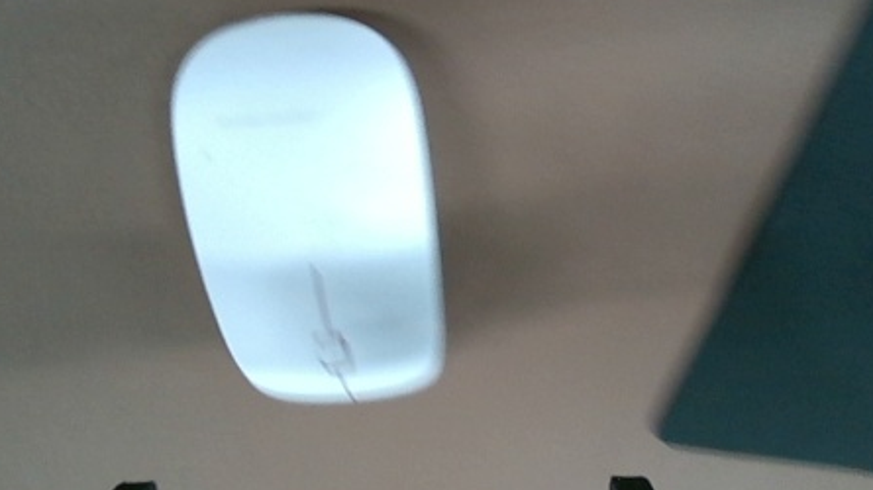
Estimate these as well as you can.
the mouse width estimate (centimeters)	6
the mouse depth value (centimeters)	19
